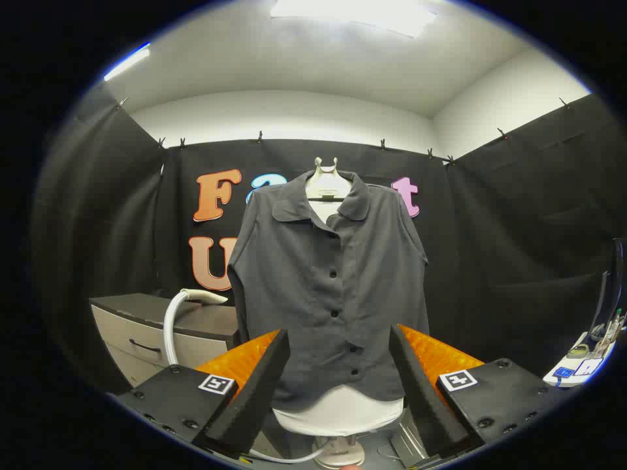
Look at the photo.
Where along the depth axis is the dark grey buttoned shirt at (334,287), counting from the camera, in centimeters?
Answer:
around 45.8 cm
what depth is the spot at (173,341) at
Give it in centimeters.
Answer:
around 37.6 cm
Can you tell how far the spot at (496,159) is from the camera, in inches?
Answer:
around 38.1 in
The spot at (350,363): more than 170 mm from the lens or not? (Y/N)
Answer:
Y
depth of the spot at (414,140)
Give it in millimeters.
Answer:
around 1959 mm
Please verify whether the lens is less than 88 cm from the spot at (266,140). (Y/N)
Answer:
N
